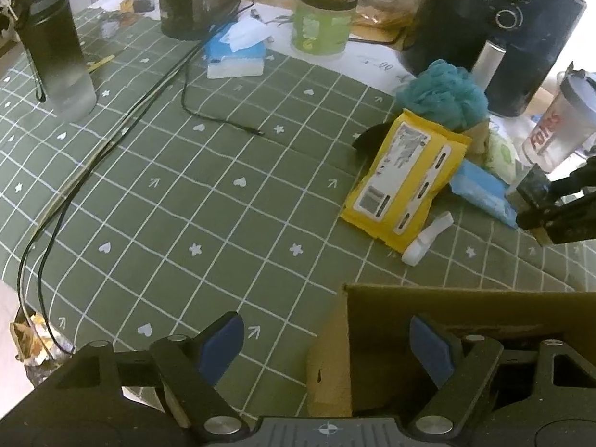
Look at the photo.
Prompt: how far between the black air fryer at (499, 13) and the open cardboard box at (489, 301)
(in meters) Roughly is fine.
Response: 0.41

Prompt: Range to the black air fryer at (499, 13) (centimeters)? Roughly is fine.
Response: 38

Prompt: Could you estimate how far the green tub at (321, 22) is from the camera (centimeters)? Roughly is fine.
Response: 47

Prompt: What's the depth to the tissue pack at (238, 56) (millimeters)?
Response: 453

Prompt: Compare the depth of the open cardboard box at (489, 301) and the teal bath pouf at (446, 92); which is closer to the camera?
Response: open cardboard box

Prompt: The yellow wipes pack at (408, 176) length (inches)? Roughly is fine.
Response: 6

